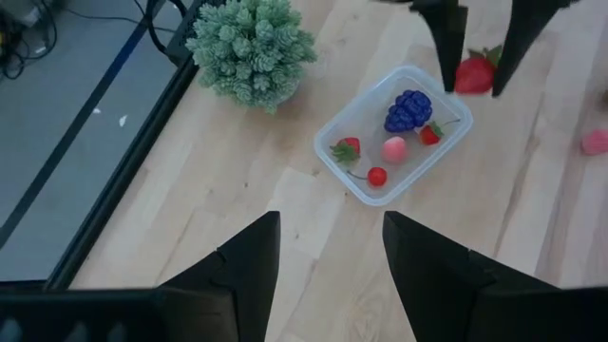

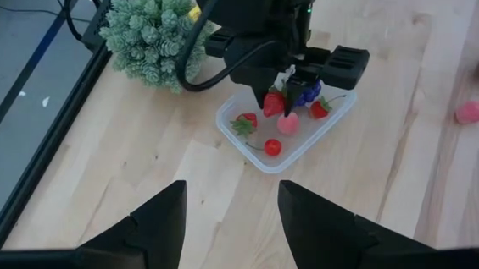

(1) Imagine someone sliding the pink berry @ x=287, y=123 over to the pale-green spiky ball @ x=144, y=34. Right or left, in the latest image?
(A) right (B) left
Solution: (B)
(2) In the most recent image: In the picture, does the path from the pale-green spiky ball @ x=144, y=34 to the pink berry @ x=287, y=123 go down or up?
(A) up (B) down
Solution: (B)
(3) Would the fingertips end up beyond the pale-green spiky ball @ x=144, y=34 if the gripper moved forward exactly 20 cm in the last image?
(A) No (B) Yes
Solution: (A)
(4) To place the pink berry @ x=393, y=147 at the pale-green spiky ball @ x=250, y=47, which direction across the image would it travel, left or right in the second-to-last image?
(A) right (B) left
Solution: (B)
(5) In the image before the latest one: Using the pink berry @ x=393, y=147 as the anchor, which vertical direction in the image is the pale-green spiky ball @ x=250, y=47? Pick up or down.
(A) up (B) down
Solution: (A)
